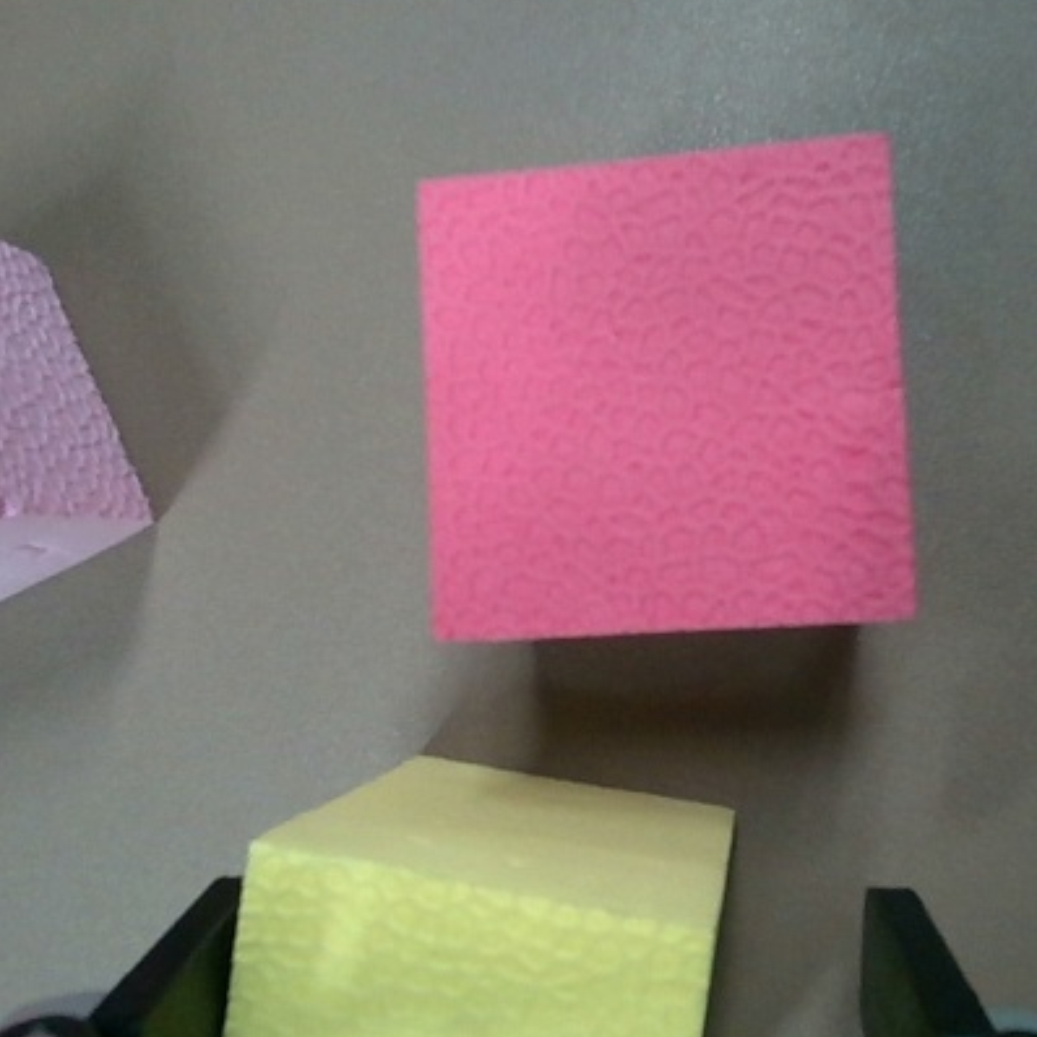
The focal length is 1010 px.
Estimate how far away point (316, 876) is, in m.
0.124
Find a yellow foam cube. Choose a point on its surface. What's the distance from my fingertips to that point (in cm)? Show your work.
Where the fingertips would meet: at (567, 937), depth ≈ 16.4 cm
Yellow foam cube: at (475, 947), depth ≈ 12.2 cm
Forward = object depth - fingertip depth = 12.2 - 16.4 = -4.2 cm
Right of the fingertips ≈ -0.8 cm
Down from the fingertips ≈ -1.5 cm
Distance = sqrt(forward^2 + right^2 + down^2) = sqrt((-4.2)^2 + (-0.8)^2 + (-1.5)^2) = 4.5 cm
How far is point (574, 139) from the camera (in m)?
0.188
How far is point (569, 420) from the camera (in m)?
0.126
